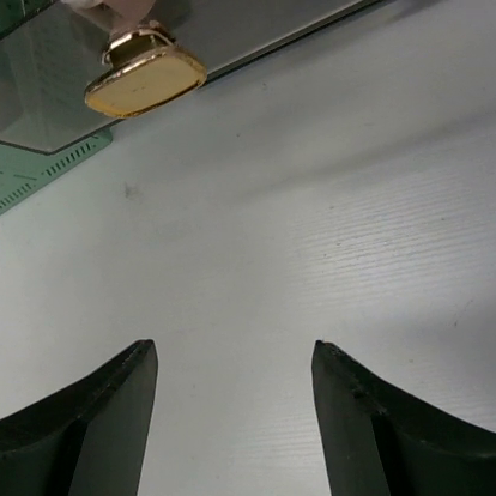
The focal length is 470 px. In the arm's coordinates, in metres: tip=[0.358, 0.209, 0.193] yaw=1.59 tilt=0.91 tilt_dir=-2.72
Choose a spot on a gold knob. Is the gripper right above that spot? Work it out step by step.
Gold knob: pixel (146, 74)
Going straight down, the gripper lands at: (361, 304)
Error right in the picture ≈ -0.021 m
Error up in the picture ≈ 0.085 m
Picture right, in the arm's axes = (cos(yaw), sin(yaw)) = (cos(1.59), sin(1.59)) = (-0.019, 1.000)
Picture up, in the arm's axes = (-sin(yaw), cos(yaw)) = (-1.000, -0.019)
Move = error right × picture right + error up × picture up = -0.021 × (-0.019, 1.000) + 0.085 × (-1.000, -0.019) = (-0.085, -0.023) m
Target = tip + move = (0.358, 0.209) + (-0.085, -0.023) = (0.273, 0.186) m
Length of the move = √((-0.085)² + (-0.023)²) = 0.088 m
Lined up (within 0.02 m)? 0.088 ≥ 0.02, so no
